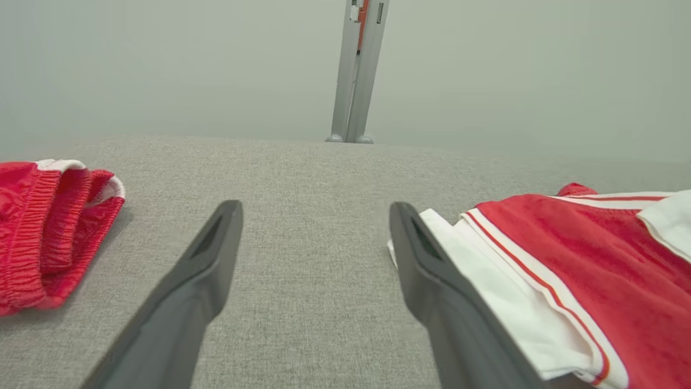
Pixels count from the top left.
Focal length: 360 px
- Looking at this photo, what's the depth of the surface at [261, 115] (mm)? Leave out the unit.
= 702
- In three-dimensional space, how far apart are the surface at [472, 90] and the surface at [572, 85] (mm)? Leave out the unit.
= 224
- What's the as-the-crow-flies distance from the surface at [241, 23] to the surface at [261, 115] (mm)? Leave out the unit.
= 171
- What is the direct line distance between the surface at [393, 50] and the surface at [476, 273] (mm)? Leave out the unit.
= 556
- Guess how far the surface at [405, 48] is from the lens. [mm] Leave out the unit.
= 690
